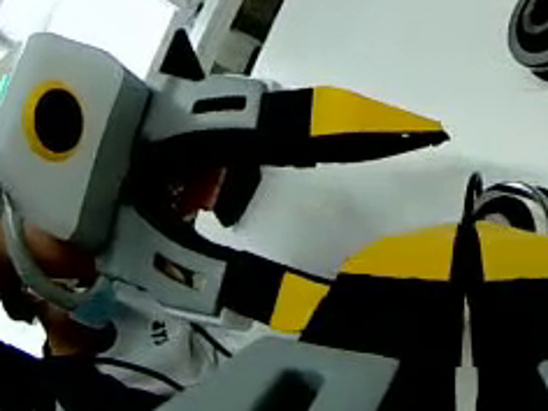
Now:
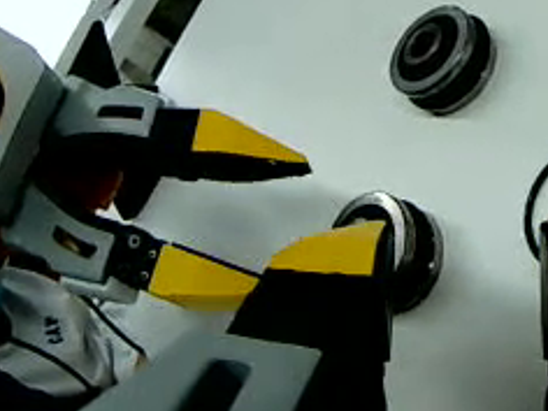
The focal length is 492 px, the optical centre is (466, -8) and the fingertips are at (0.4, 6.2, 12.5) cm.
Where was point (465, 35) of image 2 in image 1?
out of view
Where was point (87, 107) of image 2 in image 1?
[178, 106]
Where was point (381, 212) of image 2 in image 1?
[514, 204]
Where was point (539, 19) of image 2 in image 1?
out of view
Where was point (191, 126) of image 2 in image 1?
[306, 108]
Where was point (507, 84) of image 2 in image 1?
out of view
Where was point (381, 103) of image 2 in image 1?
[504, 78]
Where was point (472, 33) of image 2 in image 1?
out of view
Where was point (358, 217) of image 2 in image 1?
[492, 209]
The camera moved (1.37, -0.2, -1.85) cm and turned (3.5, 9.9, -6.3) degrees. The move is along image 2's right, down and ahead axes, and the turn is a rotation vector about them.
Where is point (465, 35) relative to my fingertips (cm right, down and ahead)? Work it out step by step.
Match in image 1: out of view, so can't triangulate
Estimated depth ≈ 18.4 cm
Right of the camera = (x - centre x) * depth / focal length = (465 - 466) * 18.4 / 492 = 0.0 cm
Down from the camera = (y - centre y) * depth / focal length = (35 - (-8)) * 18.4 / 492 = 1.6 cm
From the fingertips = (right, down, depth) - fingertips = (0.0, 1.6, 18.4) - (0.4, 6.2, 12.5) = (-0.4, -4.6, 5.9) cm
Would the fingertips close on that exact spot? no
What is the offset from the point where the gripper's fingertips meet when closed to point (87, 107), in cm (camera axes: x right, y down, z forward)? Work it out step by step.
Match in image 1: (178, 106)
Lens distortion: too large to triangulate
Estimated depth ≈ 16.4 cm
Right of the camera ≈ -16.7 cm
Down from the camera ≈ 5.1 cm
From the fingertips = (right, down, depth) - fingertips = (-16.7, 5.1, 16.4) - (0.4, 6.2, 12.5) = (-17.1, -1.1, 3.9) cm
Would the fingertips close on that exact spot? no
